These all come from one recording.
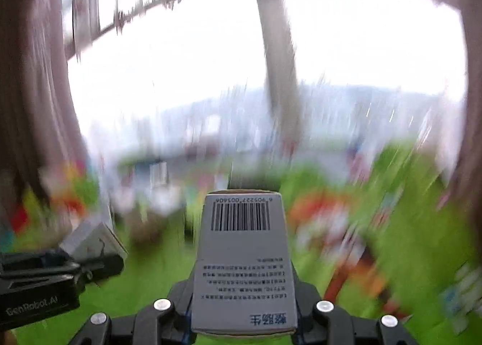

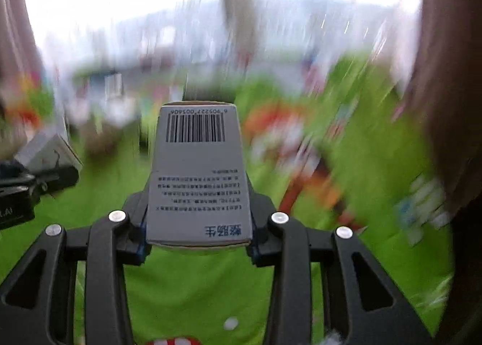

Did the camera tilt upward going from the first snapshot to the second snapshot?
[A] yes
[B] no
[B] no
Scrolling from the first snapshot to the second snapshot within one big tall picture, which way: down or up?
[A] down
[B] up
[A] down
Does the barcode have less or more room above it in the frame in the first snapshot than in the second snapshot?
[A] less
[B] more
[B] more
